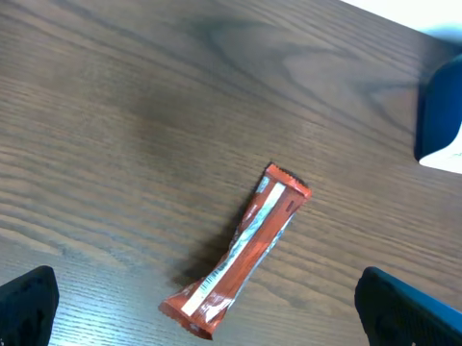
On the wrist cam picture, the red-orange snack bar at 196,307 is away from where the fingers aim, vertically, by 139 millimetres down.
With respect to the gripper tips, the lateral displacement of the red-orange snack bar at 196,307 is 7 millimetres left.
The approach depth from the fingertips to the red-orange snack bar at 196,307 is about 111 millimetres.
